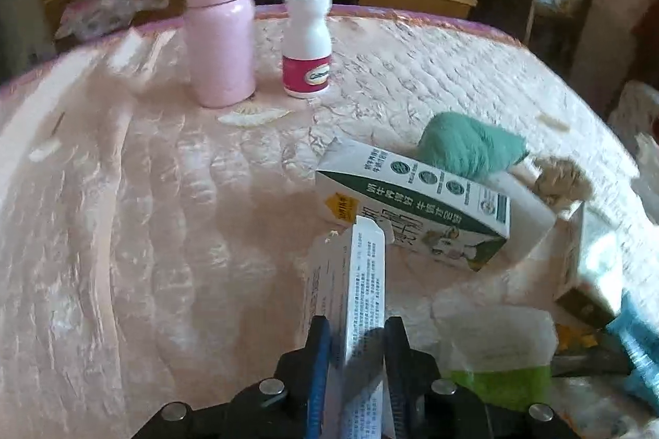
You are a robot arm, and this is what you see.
Operator: Moving the green-and-white carton at (439, 215) away from the photo's centre by pushing: which side is the pusher on, left or right? Answer in JSON.
Robot: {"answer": "left"}
Operator: Drag the green-and-white carton at (439, 215) horizontally toward the nearest side edge of the frame. Which of its sides is at the front, left or right? Answer in JSON.
Robot: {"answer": "right"}
